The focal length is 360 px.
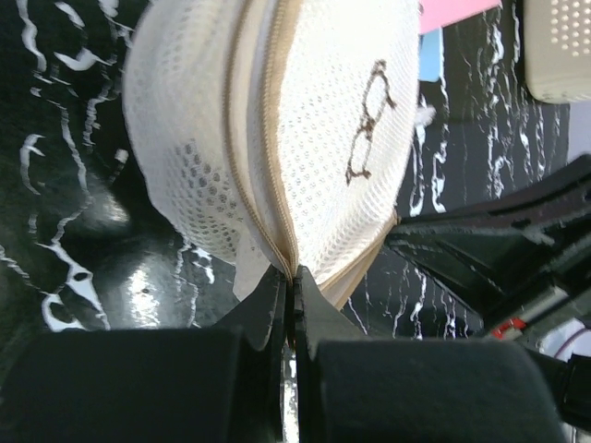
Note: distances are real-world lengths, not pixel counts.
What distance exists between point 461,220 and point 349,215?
0.271 ft

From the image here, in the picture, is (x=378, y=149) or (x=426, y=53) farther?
(x=426, y=53)

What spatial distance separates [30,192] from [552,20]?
1.801ft

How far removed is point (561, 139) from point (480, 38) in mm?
300

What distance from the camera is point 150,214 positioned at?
201 mm

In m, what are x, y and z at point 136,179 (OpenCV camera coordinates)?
(-0.087, -0.025, 0.194)

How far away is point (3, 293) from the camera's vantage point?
0.164 metres

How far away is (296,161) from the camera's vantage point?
0.133m

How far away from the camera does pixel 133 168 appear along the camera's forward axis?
0.193 metres

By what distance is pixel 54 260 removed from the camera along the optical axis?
175mm

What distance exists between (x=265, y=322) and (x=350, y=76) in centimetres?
11.2

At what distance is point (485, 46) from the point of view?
404mm

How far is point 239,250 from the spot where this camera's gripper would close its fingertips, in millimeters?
27

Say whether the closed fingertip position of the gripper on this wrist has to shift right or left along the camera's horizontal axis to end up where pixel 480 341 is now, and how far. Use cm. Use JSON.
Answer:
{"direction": "right", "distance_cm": 2.0}

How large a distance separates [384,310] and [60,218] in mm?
271

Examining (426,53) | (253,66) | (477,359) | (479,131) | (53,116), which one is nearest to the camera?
(477,359)

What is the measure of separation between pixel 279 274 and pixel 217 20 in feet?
0.312

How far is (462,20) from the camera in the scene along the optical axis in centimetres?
37.1

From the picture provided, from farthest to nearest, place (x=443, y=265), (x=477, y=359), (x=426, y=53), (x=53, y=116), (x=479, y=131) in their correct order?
(x=479, y=131), (x=426, y=53), (x=443, y=265), (x=53, y=116), (x=477, y=359)

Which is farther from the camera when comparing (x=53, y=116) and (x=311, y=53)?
(x=53, y=116)

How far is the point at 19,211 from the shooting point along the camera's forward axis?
0.164 metres

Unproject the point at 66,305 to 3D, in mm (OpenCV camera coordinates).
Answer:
(-116, 40, 179)

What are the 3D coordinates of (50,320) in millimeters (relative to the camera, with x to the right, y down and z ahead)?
(-122, 47, 176)

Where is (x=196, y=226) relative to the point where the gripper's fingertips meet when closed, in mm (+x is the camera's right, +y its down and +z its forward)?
(-43, -19, 13)

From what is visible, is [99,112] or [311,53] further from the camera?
[99,112]

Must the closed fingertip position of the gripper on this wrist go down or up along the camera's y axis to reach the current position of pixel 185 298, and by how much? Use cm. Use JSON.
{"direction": "down", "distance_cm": 2.5}

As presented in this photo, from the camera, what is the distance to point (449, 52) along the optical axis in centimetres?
36.2
